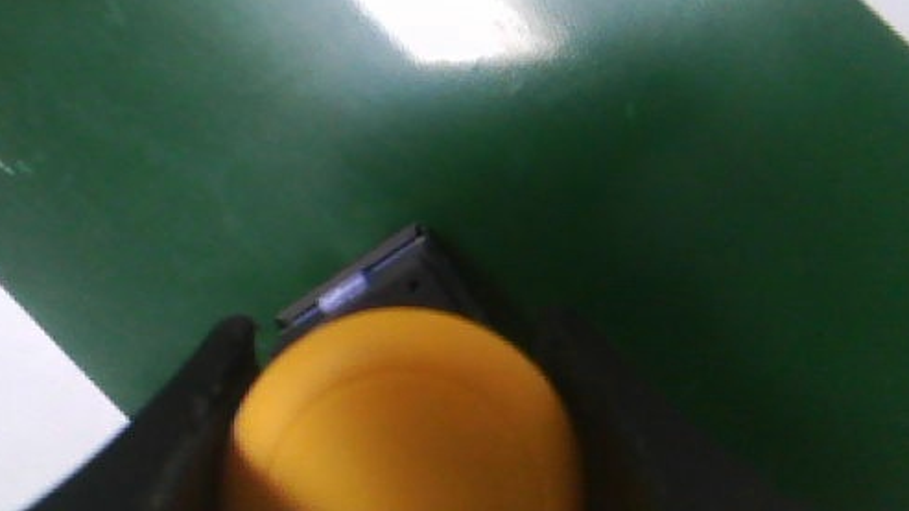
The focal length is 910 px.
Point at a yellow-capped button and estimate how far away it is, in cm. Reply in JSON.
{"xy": [401, 473], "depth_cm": 8.5}
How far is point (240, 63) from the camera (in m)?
0.172
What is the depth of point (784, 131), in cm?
15.9
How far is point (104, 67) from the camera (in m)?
0.176
